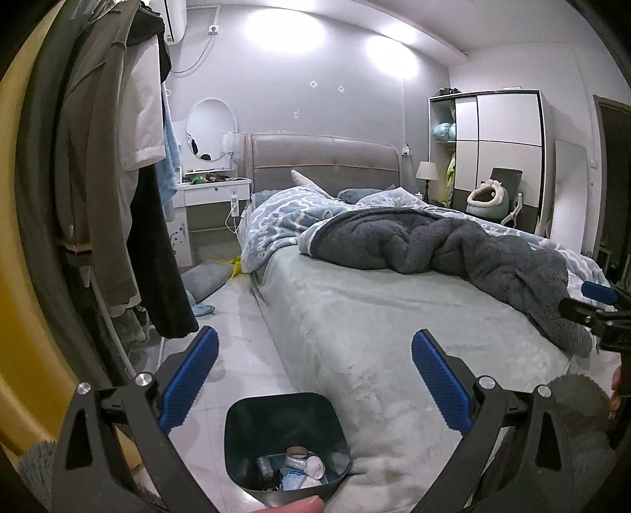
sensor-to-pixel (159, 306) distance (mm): 560
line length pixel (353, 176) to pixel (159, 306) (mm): 1894
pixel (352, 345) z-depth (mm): 411
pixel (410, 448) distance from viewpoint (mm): 222
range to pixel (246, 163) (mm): 1720
